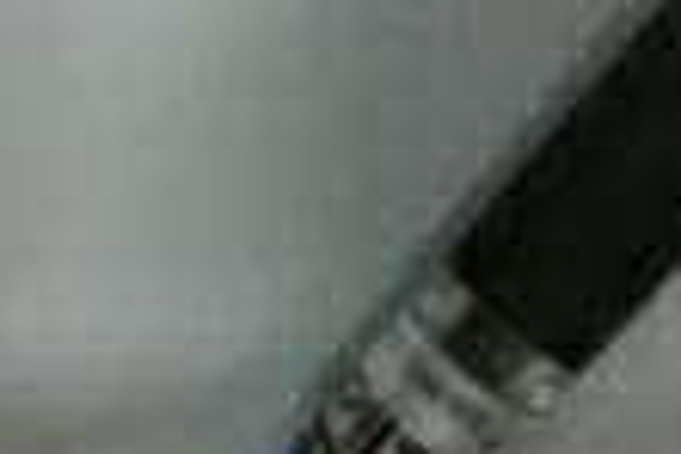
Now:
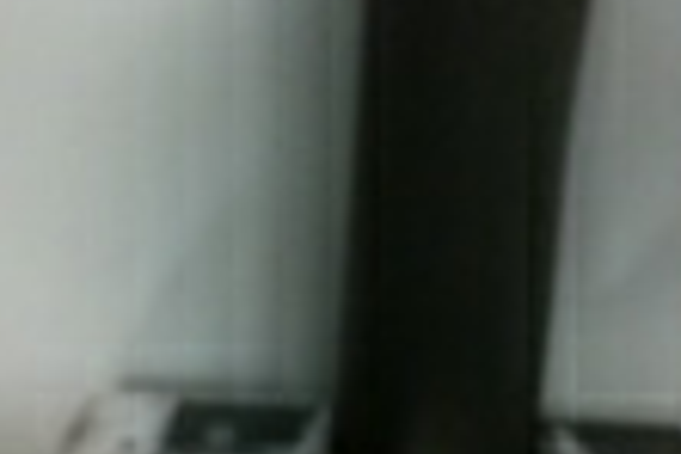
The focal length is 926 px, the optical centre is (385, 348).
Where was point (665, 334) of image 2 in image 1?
out of view
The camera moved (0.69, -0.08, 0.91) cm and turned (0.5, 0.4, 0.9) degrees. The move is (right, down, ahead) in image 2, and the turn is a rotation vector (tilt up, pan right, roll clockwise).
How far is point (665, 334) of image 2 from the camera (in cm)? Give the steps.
Same point in image 1: out of view, so can't triangulate
Depth ≈ 6.0 cm
